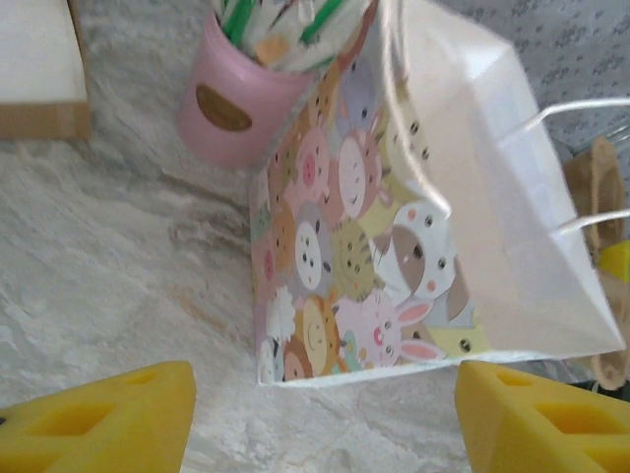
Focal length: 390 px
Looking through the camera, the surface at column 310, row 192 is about 11.2 in away.
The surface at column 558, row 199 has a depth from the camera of 9.5 in.
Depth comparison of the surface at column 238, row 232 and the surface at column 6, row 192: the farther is the surface at column 238, row 232.
